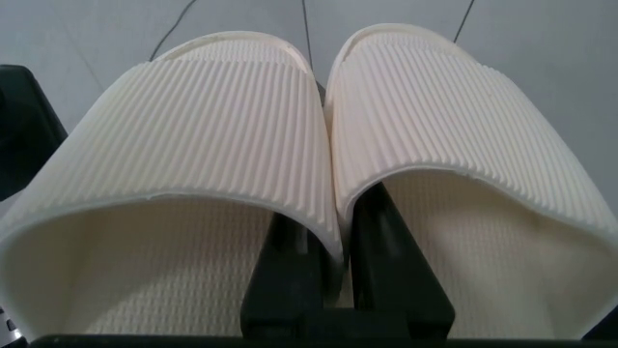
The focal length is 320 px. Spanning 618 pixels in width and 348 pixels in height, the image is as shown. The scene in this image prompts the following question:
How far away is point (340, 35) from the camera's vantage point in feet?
1.715

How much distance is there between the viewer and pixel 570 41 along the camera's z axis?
0.237 meters

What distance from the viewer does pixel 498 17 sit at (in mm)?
273

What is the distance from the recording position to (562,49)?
245 mm

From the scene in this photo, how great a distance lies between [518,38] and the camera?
0.881 ft

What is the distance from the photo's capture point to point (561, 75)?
25.5 centimetres

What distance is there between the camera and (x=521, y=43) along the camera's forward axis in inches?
10.59

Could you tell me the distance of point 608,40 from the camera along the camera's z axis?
8.57 inches
